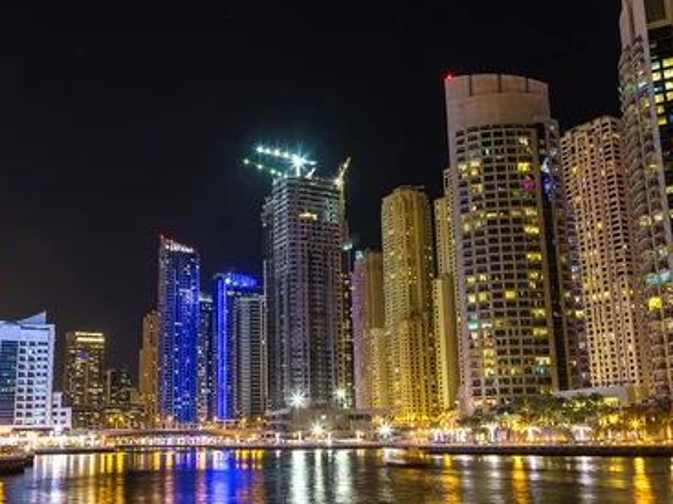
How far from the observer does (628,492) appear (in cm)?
7547

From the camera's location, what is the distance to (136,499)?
2869 inches

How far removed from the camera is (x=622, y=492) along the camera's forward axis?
75.5 meters

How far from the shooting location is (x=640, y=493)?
73011 millimetres
